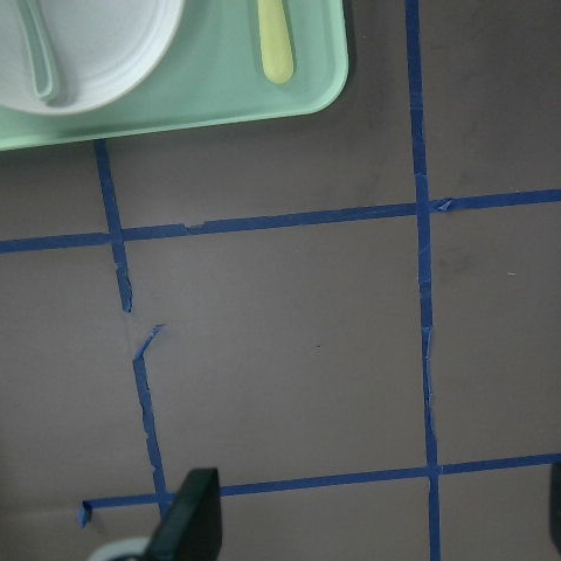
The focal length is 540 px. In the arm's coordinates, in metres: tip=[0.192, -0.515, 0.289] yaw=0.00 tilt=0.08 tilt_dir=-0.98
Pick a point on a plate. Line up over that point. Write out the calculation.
Plate: pixel (109, 43)
Going straight down, the gripper lands at: (341, 291)
Gap right in the image ≈ -0.163 m
Gap up in the image ≈ 0.190 m
Image right, in the arm's axes = (cos(yaw), sin(yaw)) = (cos(0.00), sin(0.00)) = (1.000, 0.000)
Image up, in the arm's axes = (-sin(yaw), cos(yaw)) = (0.000, 1.000)
Move = gap right * image right + gap up * image up = -0.163 * (1.000, 0.000) + 0.190 * (0.000, 1.000) = (-0.163, 0.190) m
New position = tip + move = (0.192, -0.515) + (-0.163, 0.190) = (0.029, -0.325) m
Length of the move = sqrt((-0.163)^2 + 0.190^2) = 0.250 m
Lined up before moving (within 0.02 m)? 0.250 >= 0.02, so no
